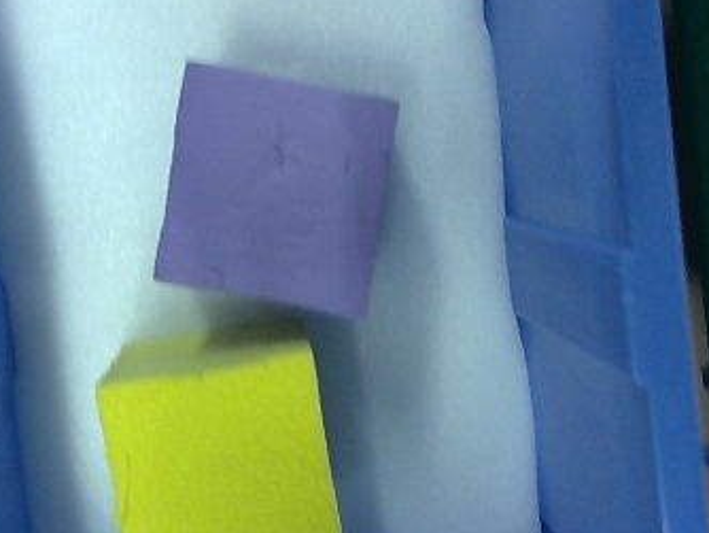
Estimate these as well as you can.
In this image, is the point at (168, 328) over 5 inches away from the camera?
Yes
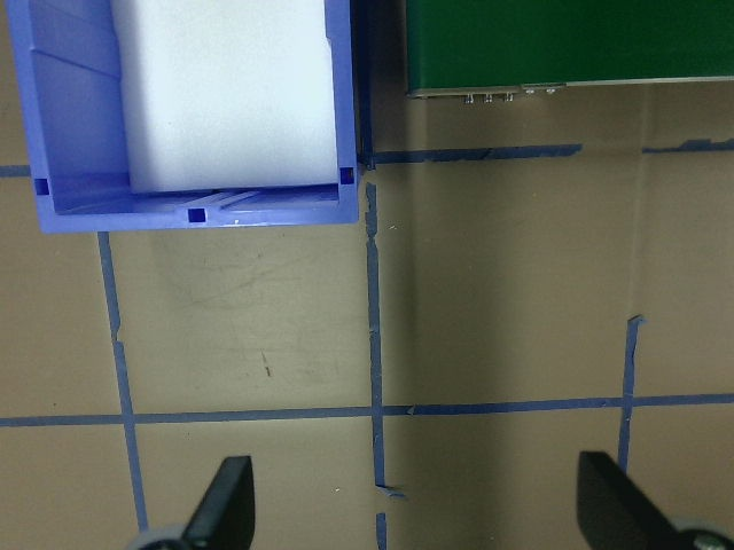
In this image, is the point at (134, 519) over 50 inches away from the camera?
No
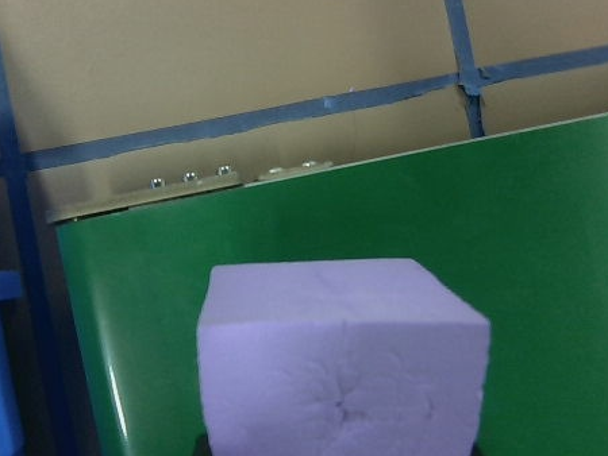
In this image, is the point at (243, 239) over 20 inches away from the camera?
No
